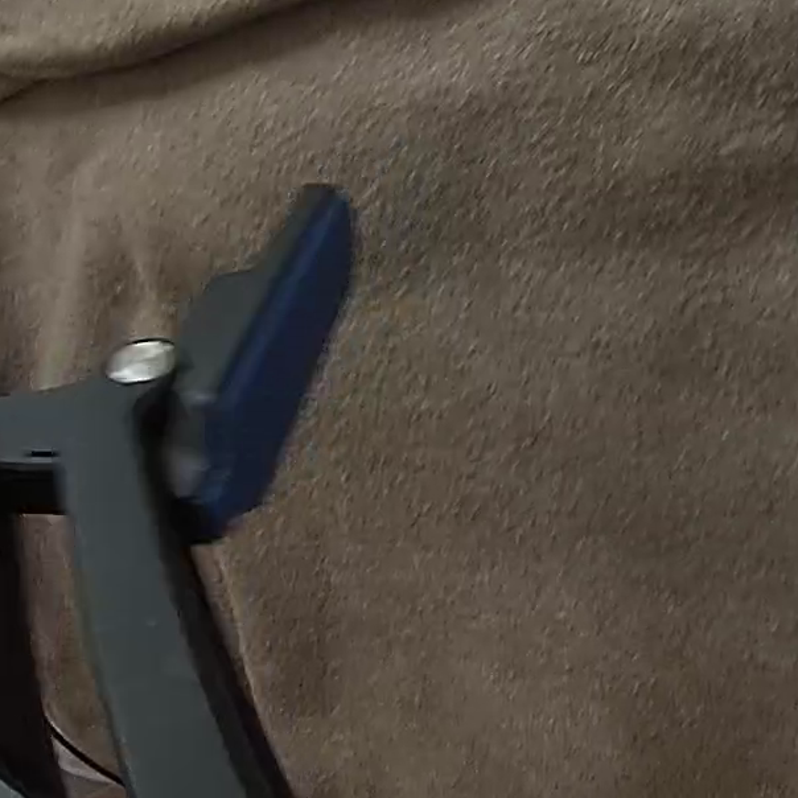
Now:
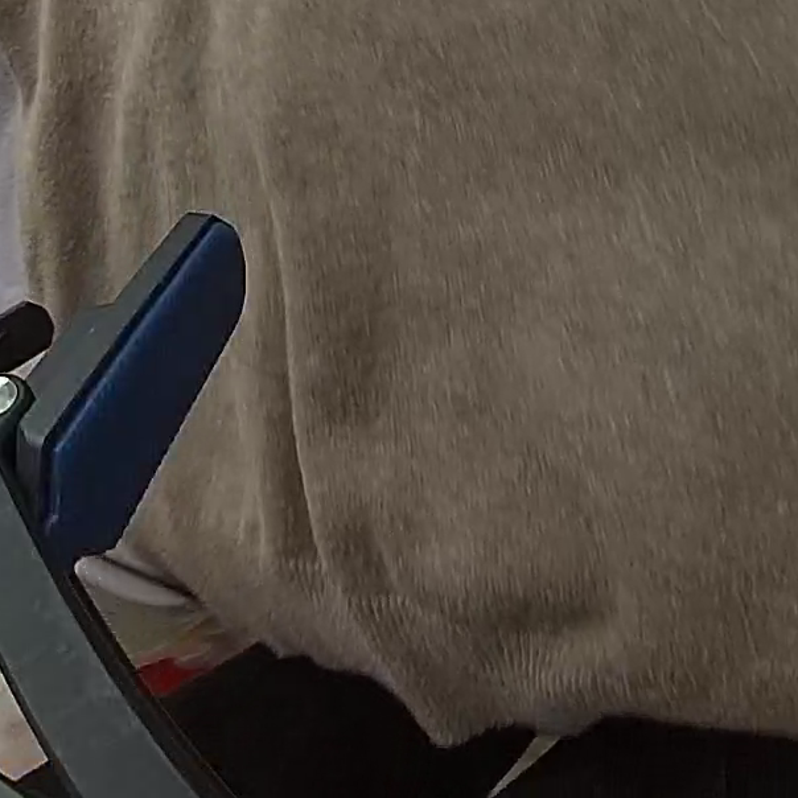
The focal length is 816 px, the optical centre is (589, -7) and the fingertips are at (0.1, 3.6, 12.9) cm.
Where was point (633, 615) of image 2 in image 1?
out of view
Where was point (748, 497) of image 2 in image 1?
[669, 795]
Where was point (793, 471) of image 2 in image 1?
[706, 777]
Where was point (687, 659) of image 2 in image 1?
out of view
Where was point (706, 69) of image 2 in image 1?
[611, 484]
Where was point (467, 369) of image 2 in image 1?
[411, 680]
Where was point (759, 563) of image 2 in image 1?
out of view
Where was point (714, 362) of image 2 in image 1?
[631, 703]
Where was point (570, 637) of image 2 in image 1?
out of view
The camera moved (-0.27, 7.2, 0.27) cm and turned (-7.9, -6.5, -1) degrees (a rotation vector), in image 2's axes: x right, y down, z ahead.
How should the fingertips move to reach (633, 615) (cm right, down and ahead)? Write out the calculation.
In image 1: out of view, so can't triangulate
Estimated depth ≈ 15.5 cm
Right of the camera ≈ 1.1 cm
Down from the camera ≈ 15.1 cm
Offset = (right, down, depth) − fingertips = (1.1, 15.1, 15.5) − (0.1, 3.6, 12.9) = (1.0, 11.5, 2.6) cm
Between the fingers? no
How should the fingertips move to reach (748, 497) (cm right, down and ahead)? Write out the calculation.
In image 1: (669, 795)
Lens distortion: too large to triangulate
Estimated depth ≈ 15.5 cm
Right of the camera ≈ 3.6 cm
Down from the camera ≈ 11.3 cm
Offset = (right, down, depth) − fingertips = (3.6, 11.3, 15.5) − (0.1, 3.6, 12.9) = (3.5, 7.7, 2.6) cm
Between the fingers? no
